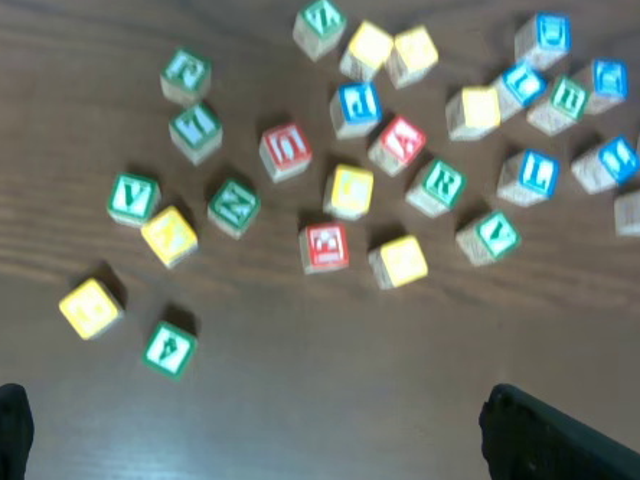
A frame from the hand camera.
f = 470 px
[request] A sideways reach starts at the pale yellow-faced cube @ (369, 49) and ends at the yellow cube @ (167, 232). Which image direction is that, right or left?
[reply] left
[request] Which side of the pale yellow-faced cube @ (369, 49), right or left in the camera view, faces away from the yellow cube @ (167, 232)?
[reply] right
